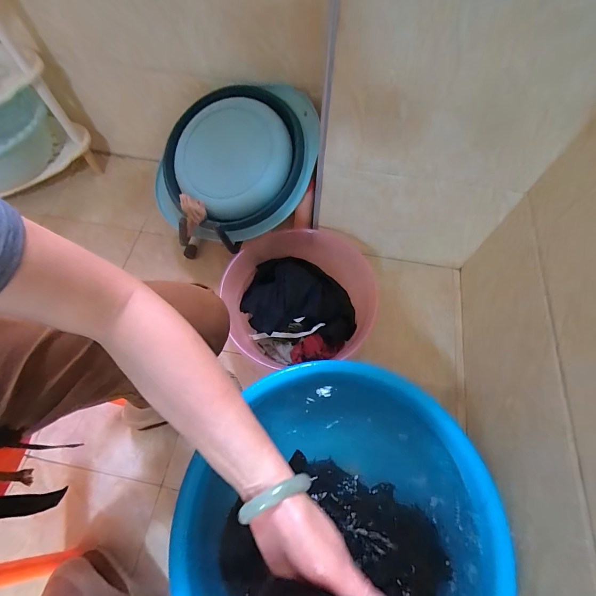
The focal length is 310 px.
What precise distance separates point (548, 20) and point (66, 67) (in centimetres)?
102.7

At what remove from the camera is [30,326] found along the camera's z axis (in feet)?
1.133

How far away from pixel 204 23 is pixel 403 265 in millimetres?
713

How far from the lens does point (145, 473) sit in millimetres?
655

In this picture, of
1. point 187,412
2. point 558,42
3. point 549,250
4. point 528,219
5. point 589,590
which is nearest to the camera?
point 187,412

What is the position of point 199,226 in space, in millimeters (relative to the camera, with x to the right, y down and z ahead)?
(-223, -161, 710)

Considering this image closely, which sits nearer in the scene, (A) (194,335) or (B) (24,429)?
(A) (194,335)

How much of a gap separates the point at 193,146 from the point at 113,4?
0.289 meters

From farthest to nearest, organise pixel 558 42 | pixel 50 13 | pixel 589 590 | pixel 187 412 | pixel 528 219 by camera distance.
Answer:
pixel 50 13 → pixel 528 219 → pixel 558 42 → pixel 589 590 → pixel 187 412

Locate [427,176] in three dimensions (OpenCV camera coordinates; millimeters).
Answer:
(256, -239, 620)

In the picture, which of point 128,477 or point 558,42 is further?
point 128,477

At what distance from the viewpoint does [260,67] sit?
678mm

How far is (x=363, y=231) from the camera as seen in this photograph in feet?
2.608

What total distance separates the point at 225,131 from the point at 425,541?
0.898 meters

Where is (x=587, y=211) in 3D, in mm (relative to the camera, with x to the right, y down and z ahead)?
(434, -129, 472)

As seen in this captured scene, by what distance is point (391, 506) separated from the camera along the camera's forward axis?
0.521 meters

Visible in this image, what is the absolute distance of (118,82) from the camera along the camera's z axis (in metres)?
0.817

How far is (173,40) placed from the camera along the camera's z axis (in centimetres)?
68.3

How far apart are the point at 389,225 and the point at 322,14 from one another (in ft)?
1.363

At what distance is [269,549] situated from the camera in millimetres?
271

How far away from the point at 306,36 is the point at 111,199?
0.720 meters

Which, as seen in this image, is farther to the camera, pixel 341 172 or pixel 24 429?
pixel 341 172

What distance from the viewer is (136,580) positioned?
0.561m
